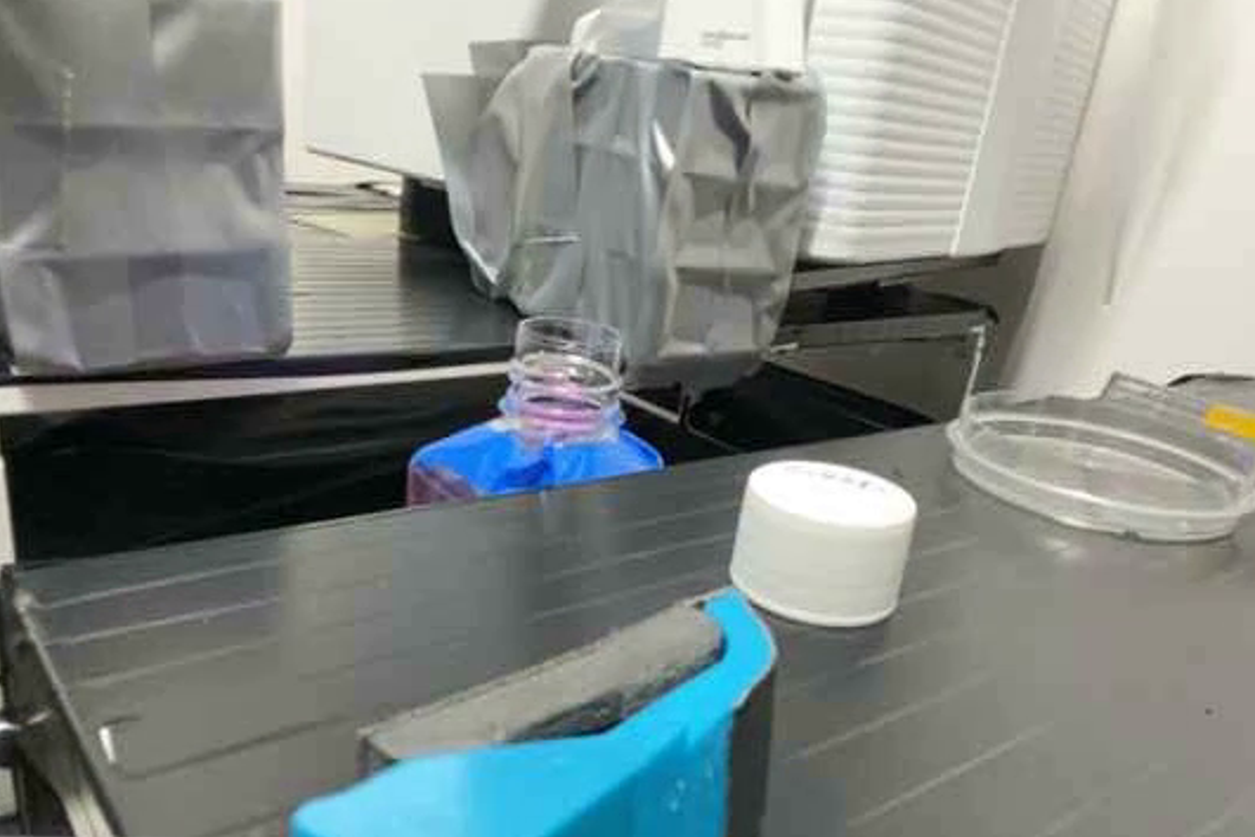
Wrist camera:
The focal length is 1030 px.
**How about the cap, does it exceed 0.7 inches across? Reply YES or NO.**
YES

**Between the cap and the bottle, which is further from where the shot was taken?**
bottle

